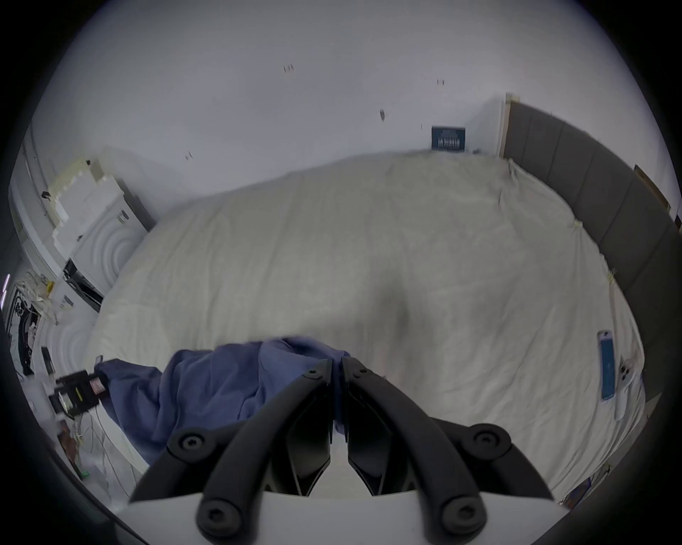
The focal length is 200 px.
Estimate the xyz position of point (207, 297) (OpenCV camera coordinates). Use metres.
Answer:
(-0.324, 0.058, 0.421)

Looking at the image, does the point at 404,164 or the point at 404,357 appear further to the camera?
the point at 404,164

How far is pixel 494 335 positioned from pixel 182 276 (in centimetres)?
77.8

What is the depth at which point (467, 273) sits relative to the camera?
0.337m

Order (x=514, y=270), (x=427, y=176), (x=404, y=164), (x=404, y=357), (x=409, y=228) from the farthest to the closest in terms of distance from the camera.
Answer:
(x=404, y=164)
(x=427, y=176)
(x=409, y=228)
(x=514, y=270)
(x=404, y=357)

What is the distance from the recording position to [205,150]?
2.447 ft

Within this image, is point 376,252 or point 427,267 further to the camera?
point 376,252

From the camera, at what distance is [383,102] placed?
0.628 meters

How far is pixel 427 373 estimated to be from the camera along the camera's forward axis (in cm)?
25.6

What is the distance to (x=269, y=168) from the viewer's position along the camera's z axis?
2.820 feet

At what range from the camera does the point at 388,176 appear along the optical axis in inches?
24.31

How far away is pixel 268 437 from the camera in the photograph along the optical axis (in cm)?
4.5

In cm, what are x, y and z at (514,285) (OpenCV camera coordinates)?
(33.4, 2.3, 29.5)

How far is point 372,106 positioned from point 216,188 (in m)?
0.889

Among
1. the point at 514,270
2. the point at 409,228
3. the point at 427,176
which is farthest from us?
the point at 427,176

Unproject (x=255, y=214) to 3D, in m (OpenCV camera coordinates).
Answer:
(-0.294, -0.202, 0.633)

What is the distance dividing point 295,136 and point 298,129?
0.035 metres

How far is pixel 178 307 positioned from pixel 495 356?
0.700 meters

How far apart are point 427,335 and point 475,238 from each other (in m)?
0.257

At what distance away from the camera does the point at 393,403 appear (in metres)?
0.063

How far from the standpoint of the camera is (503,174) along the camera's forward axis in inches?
20.55

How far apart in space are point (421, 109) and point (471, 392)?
98.0cm

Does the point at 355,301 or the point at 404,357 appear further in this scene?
the point at 355,301
